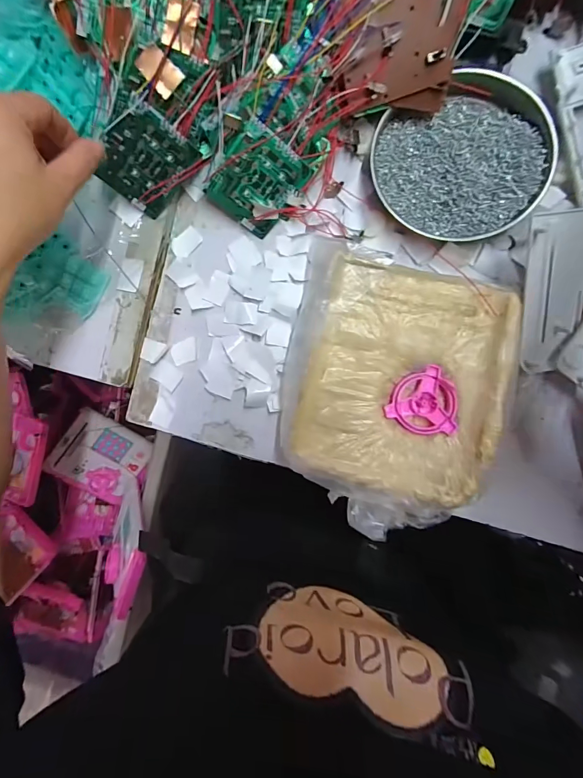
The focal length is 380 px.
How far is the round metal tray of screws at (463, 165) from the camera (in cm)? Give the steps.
Endpoints: (368, 155), (558, 155)
Real size ≈ 15.7 cm
Size in pixels = 558 - 368 = 190 px
Distance = focal length * real size / size in pixels = 380 * 15.7 / 190 = 31.4 cm
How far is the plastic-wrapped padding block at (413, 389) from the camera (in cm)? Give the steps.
Endpoints: (434, 273), (371, 540)
Real size ≈ 22.6 cm
Size in pixels = sqrt((434 - 371)^2 + (540 - 273)^2) = 274 px
Distance = focal length * real size / size in pixels = 380 * 22.6 / 274 = 31.3 cm
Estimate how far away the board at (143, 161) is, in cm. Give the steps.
Endpoints: (106, 128), (180, 190)
Real size ≈ 8.1 cm
Size in pixels = sqrt((180 - 106)^2 + (190 - 128)^2) = 97 px
Distance = focal length * real size / size in pixels = 380 * 8.1 / 97 = 31.7 cm
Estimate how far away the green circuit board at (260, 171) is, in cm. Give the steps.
Endpoints: (283, 141), (225, 214)
Real size ≈ 8.0 cm
Size in pixels = sqrt((283 - 225)^2 + (214 - 141)^2) = 93 px
Distance = focal length * real size / size in pixels = 380 * 8.0 / 93 = 32.7 cm
